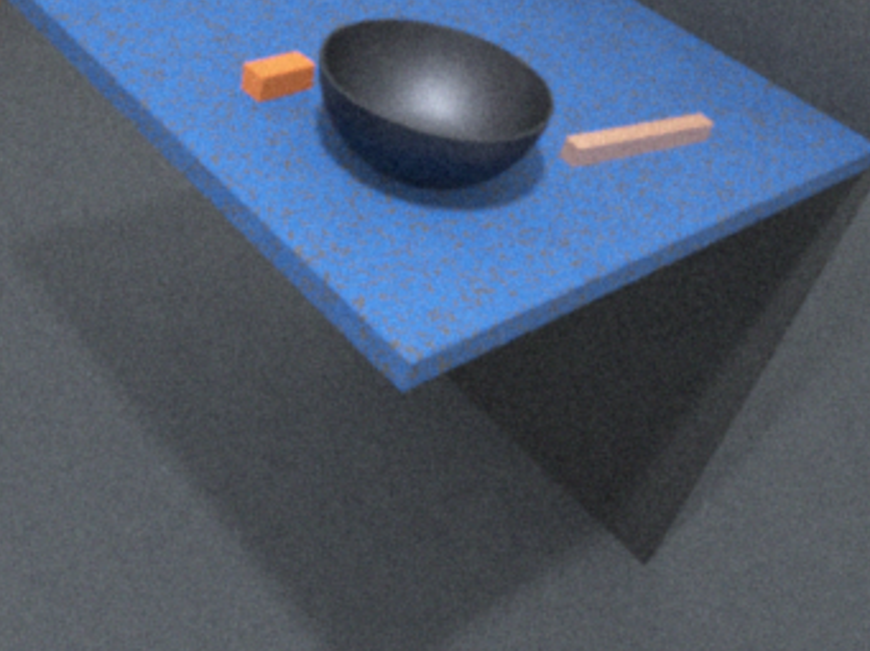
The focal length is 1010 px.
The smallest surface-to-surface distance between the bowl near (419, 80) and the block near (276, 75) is 4cm.
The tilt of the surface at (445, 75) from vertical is 28 deg.
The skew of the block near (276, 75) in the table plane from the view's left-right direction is 47 deg.
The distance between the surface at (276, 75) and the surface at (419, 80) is 13cm.
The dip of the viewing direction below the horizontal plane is 40 deg.
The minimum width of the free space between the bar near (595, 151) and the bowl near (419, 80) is 6cm.
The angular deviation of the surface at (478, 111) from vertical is 38 deg.
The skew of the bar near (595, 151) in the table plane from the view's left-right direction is 35 deg.
